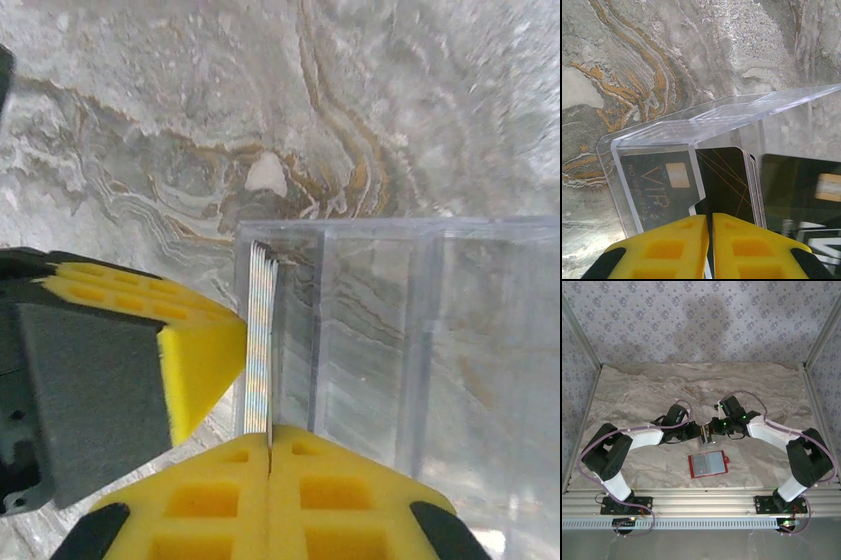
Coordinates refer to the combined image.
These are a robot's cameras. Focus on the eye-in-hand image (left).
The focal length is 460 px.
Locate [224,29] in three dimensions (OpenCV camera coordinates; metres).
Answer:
(-0.025, -0.114, 0.206)

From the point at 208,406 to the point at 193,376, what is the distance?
1.3 centimetres

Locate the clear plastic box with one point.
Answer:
[473, 350]

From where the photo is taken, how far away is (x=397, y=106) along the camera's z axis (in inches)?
6.59

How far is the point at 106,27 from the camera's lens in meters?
0.247

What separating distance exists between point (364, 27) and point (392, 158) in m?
0.052

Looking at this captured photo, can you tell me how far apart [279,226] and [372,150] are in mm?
48

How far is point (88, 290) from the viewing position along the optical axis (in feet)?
0.411

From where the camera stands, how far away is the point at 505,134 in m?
0.150

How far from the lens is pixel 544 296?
0.145m

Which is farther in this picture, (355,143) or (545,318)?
(355,143)

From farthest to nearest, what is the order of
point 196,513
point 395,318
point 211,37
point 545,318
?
point 211,37
point 395,318
point 545,318
point 196,513

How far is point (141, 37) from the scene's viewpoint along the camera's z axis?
0.233 m

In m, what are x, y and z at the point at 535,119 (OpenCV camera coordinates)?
(0.081, -0.051, 0.146)

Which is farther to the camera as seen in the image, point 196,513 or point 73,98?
point 73,98

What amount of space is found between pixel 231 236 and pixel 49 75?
6.85 inches

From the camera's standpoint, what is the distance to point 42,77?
0.277 meters

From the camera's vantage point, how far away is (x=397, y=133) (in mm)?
168
